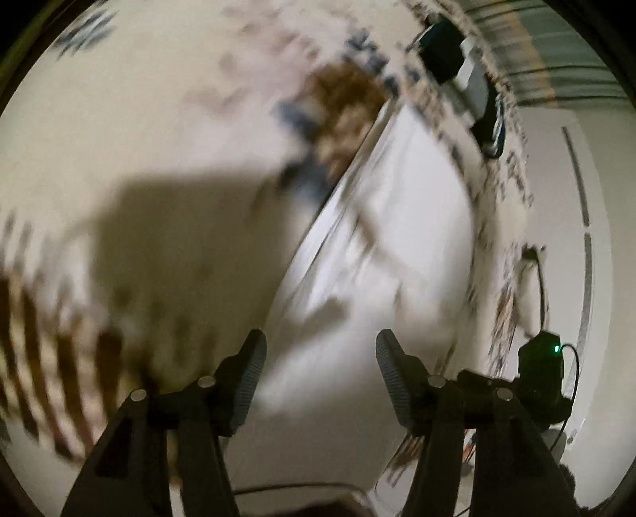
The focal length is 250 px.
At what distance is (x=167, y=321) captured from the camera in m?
0.111

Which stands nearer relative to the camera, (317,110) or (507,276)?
(317,110)

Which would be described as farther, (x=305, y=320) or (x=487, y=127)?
(x=487, y=127)

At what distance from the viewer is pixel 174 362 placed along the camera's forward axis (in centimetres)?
11.3

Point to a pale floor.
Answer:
(565,239)

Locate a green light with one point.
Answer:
(557, 348)

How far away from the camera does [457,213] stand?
281 mm

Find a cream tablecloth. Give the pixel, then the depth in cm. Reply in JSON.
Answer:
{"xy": [139, 119], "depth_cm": 8.9}

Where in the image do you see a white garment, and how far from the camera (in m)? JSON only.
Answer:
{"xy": [382, 255], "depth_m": 0.195}

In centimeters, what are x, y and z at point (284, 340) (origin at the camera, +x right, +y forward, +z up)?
(-2.3, 15.2, -4.6)

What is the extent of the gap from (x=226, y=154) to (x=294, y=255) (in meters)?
0.075

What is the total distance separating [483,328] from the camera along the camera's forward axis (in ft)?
1.289

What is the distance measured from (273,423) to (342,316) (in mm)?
96

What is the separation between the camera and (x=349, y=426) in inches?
7.70

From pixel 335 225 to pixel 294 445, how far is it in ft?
0.586

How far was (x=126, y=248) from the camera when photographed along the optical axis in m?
0.096

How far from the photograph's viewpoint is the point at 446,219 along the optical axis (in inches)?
10.33

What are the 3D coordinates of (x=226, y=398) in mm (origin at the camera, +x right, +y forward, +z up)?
(-31, 68, -43)

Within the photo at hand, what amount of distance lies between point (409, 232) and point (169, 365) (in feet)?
0.718

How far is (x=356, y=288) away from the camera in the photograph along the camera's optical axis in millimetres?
183

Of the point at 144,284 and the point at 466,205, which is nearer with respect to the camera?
the point at 144,284
